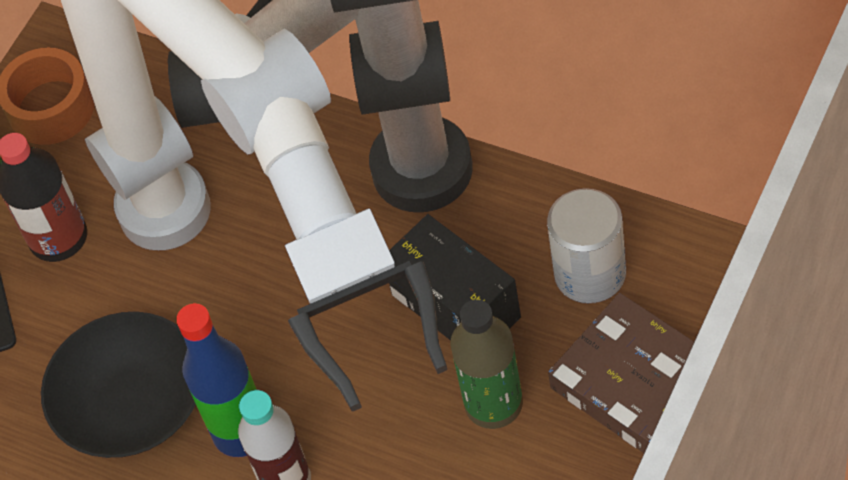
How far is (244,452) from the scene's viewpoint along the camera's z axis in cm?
213.4

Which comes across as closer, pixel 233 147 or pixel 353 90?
pixel 233 147

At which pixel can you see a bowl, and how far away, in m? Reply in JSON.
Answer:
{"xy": [118, 385], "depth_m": 2.198}

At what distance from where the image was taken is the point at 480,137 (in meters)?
3.314

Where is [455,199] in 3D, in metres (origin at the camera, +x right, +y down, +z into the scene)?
(0.034, -0.043, 2.269)

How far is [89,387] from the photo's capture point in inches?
86.57

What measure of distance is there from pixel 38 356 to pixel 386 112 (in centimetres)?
45.0

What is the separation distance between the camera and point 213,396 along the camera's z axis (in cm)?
203.1

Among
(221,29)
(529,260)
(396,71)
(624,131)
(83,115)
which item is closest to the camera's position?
(221,29)

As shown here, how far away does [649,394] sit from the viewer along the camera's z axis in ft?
6.832

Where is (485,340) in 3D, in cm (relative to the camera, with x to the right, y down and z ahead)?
(5.8, 9.4, 200.1)

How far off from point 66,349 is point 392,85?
43.8 cm

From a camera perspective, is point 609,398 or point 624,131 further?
point 624,131

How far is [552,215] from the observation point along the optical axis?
2.118 metres

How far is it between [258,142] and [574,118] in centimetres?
156.4

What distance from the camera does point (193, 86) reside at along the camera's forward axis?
2.208 m

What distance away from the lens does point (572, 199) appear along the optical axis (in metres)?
2.125

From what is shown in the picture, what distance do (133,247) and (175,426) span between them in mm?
242
